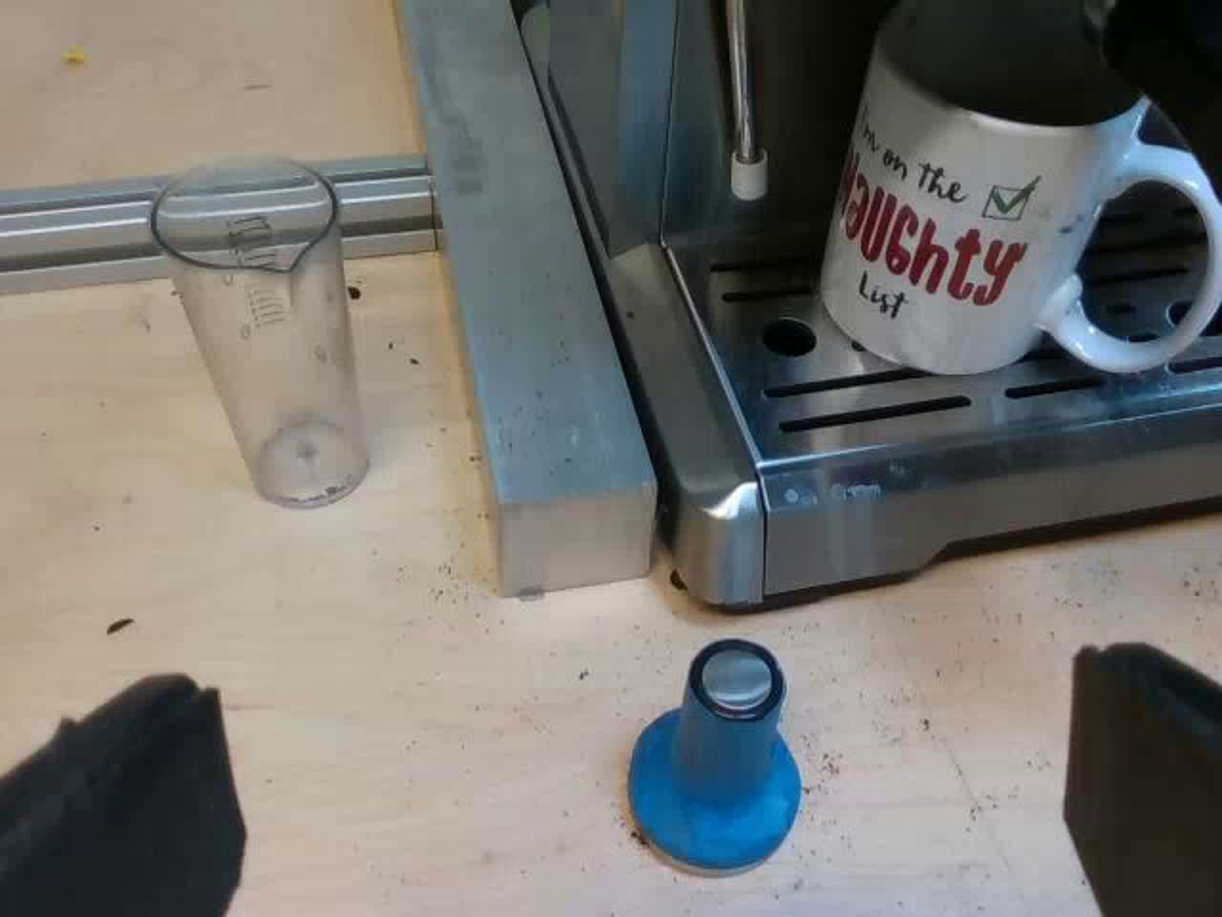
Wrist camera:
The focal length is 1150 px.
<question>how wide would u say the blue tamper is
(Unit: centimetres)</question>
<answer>~5 cm</answer>
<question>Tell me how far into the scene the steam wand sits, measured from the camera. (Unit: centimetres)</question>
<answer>~38 cm</answer>
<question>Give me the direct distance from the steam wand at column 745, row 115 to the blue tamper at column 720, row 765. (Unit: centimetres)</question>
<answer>~21 cm</answer>
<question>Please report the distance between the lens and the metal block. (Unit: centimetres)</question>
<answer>~40 cm</answer>
